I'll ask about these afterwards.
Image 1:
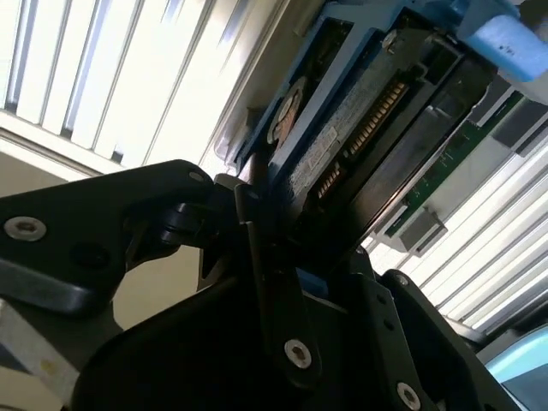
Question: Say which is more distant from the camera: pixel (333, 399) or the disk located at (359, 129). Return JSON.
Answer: {"answer": "disk located at (359, 129)"}

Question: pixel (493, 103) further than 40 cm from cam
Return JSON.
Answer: {"answer": false}

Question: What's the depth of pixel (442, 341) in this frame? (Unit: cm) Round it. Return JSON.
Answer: {"answer_cm": 9}

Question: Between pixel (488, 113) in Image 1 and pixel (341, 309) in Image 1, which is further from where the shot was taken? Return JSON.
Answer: {"answer": "pixel (488, 113) in Image 1"}

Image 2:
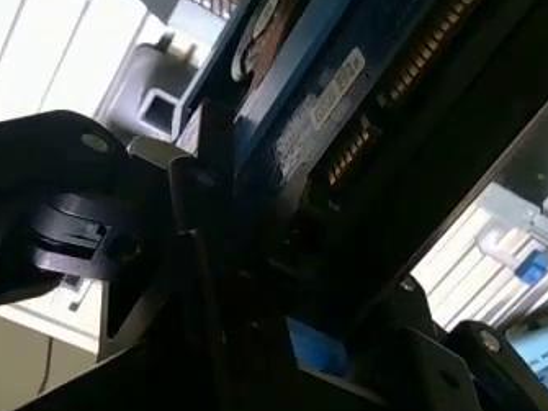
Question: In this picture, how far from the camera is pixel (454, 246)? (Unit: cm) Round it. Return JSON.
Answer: {"answer_cm": 58}

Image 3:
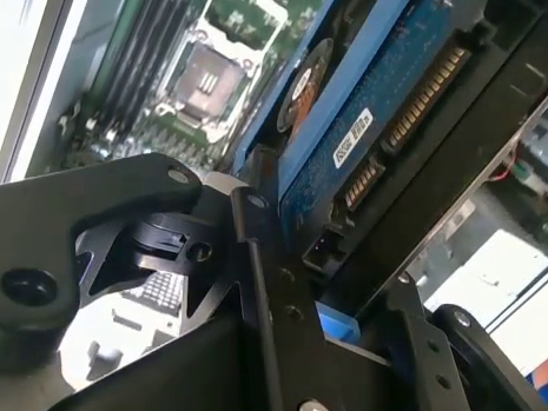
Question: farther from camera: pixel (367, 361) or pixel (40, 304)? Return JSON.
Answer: {"answer": "pixel (367, 361)"}

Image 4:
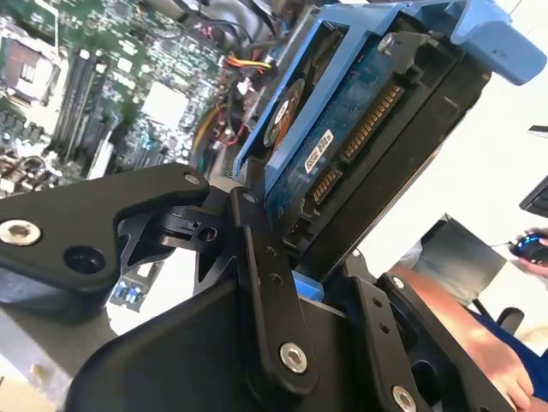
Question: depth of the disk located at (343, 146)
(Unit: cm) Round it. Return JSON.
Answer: {"answer_cm": 10}

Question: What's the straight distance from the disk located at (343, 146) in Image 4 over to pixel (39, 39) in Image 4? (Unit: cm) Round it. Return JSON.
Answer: {"answer_cm": 45}

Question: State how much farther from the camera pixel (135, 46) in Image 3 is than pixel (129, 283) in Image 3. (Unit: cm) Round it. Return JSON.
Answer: {"answer_cm": 33}

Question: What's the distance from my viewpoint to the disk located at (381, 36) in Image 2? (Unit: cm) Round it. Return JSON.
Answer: {"answer_cm": 10}

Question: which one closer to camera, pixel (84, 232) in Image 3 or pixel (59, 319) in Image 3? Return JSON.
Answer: {"answer": "pixel (59, 319) in Image 3"}

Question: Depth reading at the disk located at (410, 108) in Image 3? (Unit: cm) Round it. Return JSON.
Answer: {"answer_cm": 9}

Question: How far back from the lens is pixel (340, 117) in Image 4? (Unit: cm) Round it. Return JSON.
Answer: {"answer_cm": 10}

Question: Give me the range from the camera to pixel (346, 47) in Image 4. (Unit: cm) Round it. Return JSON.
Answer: {"answer_cm": 11}

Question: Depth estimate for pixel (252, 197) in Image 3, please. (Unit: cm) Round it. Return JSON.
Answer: {"answer_cm": 11}

